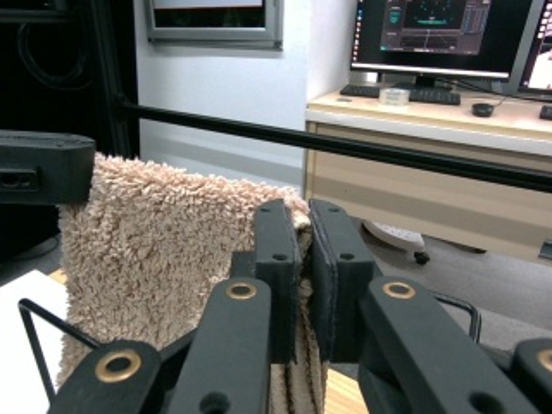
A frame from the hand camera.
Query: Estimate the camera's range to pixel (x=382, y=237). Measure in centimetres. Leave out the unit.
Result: 181.5
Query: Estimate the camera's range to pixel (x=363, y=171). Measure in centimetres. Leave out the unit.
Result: 138.1
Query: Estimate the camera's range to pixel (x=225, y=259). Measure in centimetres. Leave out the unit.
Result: 13.6
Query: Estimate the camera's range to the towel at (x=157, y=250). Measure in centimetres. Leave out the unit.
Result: 15.0
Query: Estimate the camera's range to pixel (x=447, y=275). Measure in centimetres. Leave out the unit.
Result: 166.5
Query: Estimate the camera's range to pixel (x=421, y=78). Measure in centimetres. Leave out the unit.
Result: 158.7
